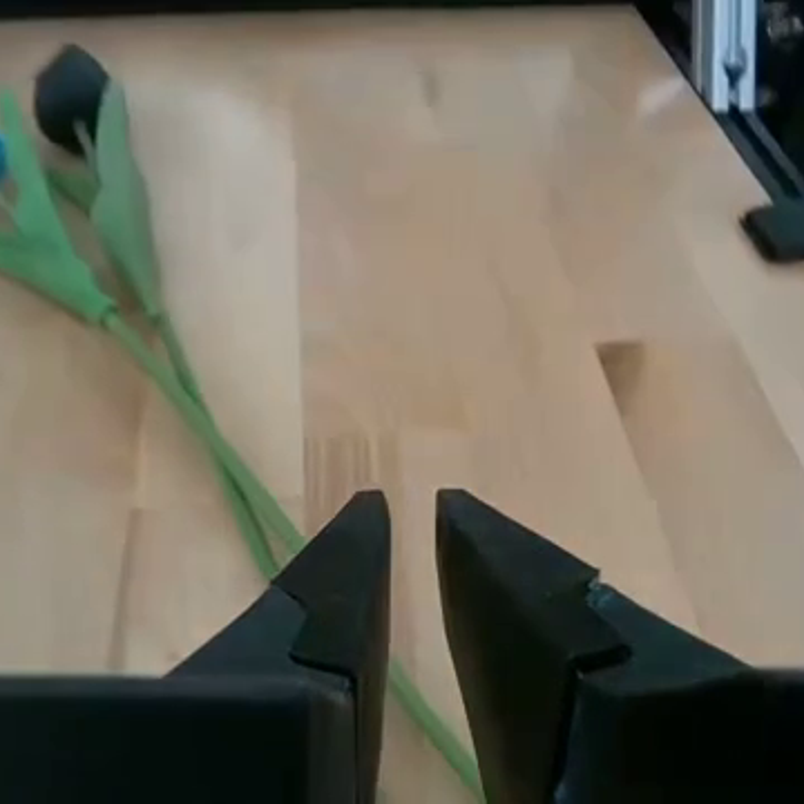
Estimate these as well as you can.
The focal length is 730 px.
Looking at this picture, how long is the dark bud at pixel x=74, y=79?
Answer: 4.0 centimetres
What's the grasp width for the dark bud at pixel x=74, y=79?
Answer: 2.5 centimetres
